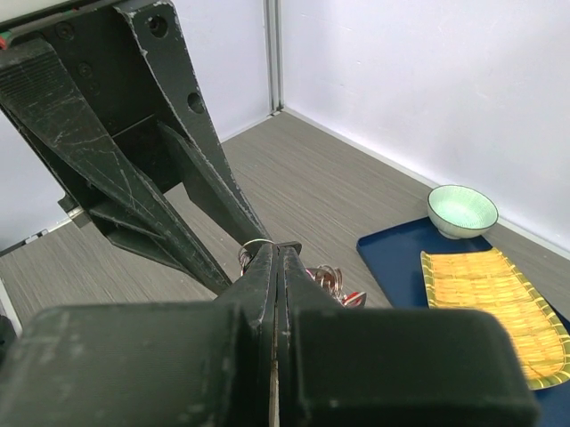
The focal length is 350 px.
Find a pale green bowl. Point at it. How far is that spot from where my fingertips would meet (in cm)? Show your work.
Where the fingertips would meet: at (279, 255), depth ≈ 14.9 cm
Pale green bowl: at (460, 211), depth ≈ 61.3 cm
Forward = object depth - fingertip depth = 61.3 - 14.9 = 46.4 cm
Right of the fingertips ≈ 31.0 cm
Down from the fingertips ≈ -2.1 cm
Straight-line distance = √(forward² + right² + down²) = √(46.4² + 31.0² + (-2.1)²) = 55.8 cm
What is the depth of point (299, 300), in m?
0.09
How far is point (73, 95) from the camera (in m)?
0.13
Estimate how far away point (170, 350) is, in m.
0.03
